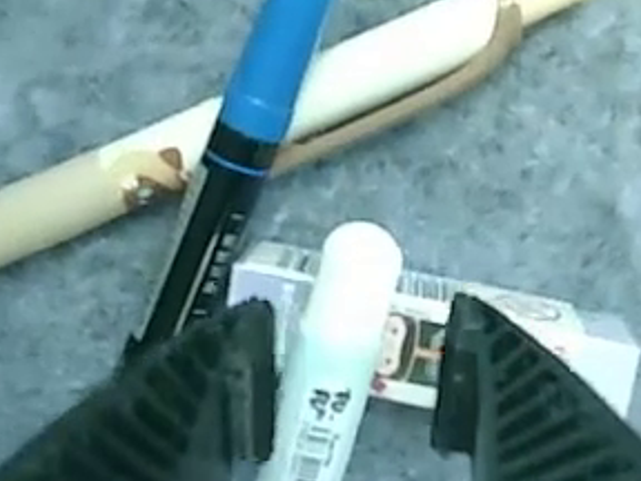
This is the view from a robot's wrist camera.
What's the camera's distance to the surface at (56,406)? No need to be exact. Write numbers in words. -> One hundred sixty-seven millimetres
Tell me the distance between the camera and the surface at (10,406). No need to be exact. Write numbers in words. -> One hundred sixty-eight millimetres
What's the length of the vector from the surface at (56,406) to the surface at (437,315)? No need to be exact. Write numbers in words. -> Sixty-five millimetres
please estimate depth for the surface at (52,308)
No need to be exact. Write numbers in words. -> One hundred sixty-three millimetres
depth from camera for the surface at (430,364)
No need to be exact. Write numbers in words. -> One hundred forty-six millimetres
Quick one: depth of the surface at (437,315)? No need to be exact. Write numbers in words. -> One hundred forty-five millimetres
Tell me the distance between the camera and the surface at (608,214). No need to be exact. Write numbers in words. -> One hundred fifty-six millimetres
